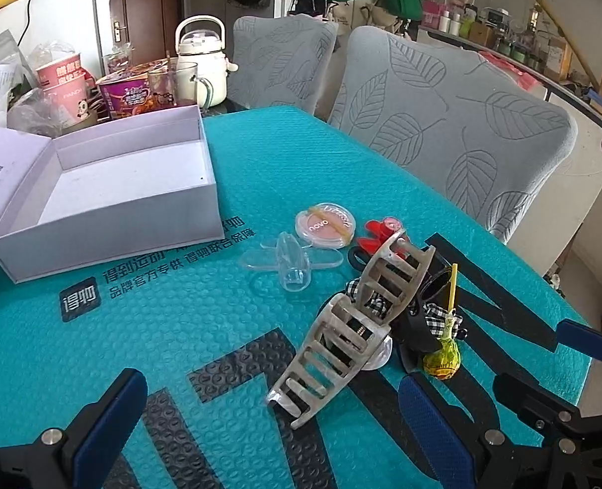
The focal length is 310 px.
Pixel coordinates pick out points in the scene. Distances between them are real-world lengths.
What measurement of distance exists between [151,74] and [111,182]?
0.21 m

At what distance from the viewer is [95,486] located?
0.155ft

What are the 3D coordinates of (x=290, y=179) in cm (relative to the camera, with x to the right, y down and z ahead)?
(-1.1, -7.5, 34.7)

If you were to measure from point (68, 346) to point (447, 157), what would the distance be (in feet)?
1.80

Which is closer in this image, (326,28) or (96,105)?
(96,105)

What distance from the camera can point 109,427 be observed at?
2.50 inches

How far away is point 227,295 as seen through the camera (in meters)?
0.22

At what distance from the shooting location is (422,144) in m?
0.48

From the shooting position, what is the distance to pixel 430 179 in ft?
1.56

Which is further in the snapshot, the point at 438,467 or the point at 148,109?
the point at 148,109

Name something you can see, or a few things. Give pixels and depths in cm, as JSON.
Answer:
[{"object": "round compact", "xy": [324, 224], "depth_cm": 27.3}, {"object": "lavender box", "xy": [112, 224], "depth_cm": 21.1}, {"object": "teal bubble mat", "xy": [182, 323], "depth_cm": 19.7}]

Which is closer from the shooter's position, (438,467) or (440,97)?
(438,467)

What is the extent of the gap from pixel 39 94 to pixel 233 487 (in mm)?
522

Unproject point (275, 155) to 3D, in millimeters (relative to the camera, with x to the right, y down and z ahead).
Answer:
(-31, -117, 385)

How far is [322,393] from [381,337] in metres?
0.05

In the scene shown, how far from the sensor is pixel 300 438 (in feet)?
0.49

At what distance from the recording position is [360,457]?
0.14 metres

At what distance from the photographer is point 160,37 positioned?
2859 mm
